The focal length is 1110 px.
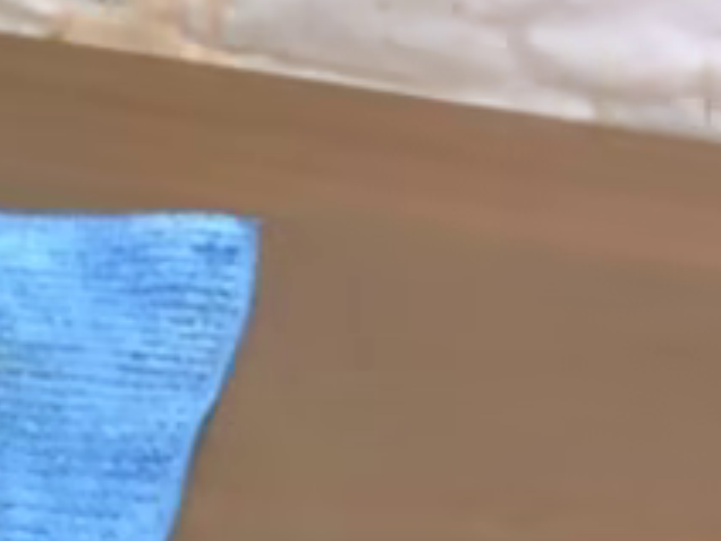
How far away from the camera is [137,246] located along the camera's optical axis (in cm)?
44.4

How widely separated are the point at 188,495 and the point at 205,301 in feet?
0.316

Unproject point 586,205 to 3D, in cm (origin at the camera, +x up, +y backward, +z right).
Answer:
(3.1, -52.7, 11.1)

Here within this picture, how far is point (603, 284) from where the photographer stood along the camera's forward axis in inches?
18.53

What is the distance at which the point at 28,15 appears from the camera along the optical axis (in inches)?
24.01

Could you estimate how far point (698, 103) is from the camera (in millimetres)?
609

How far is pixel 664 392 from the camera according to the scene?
1.350 ft

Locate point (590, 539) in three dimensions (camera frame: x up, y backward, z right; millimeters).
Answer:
(-84, -344, 73)

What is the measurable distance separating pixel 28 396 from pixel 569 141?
32.3 cm

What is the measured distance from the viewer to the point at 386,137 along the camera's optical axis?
0.561m

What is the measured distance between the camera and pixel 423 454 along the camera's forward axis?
36.9cm

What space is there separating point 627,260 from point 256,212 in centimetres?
16.5

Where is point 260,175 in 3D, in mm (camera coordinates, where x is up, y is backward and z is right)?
(44, -514, -43)

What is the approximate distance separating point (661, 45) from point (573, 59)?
0.164 ft

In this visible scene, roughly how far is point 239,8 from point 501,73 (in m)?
0.145

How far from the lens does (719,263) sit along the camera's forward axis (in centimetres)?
49.7

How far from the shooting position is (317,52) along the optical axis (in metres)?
0.609

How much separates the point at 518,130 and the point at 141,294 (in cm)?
25.0
